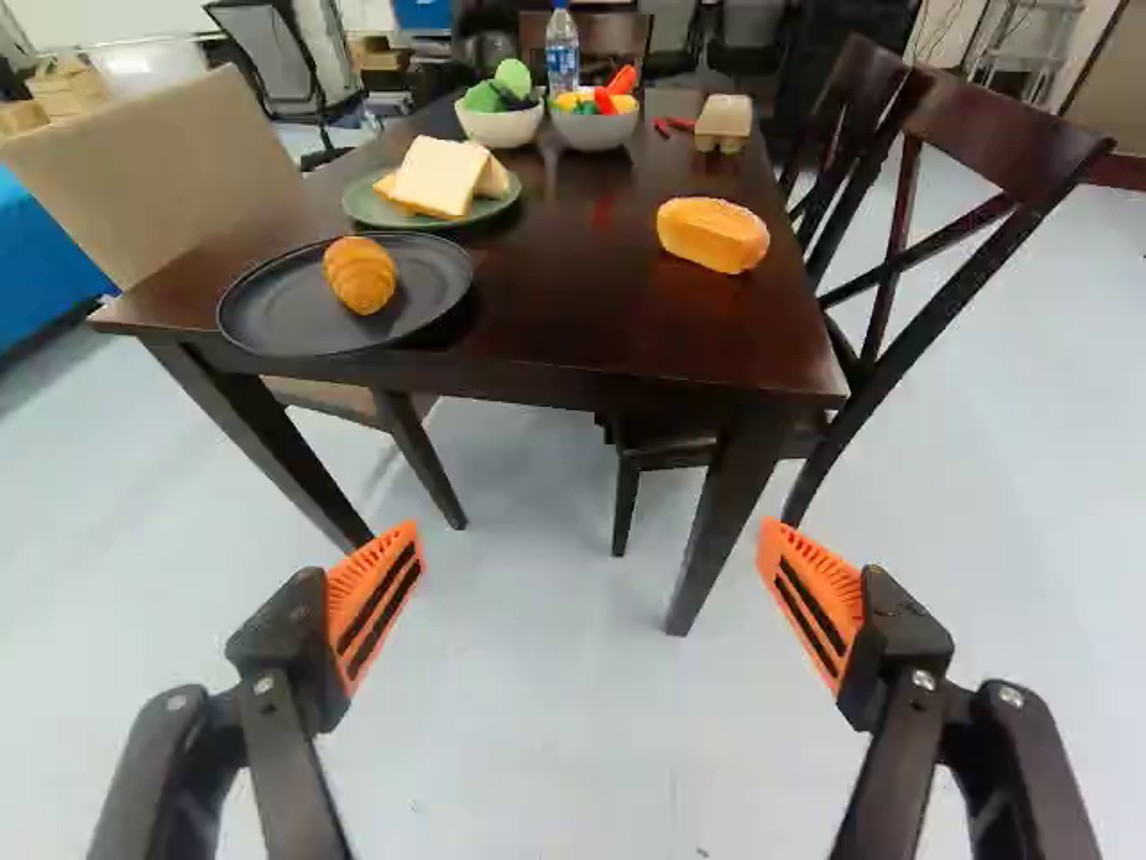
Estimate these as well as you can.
viewer distance to the orange loaf:
18.6 inches
the beige carton grasp width:
4.0 inches
the dark table to the orange loaf straight line:
6.7 inches
estimated 3D distance, the beige carton to the green plate at (443, 221):
21.2 inches
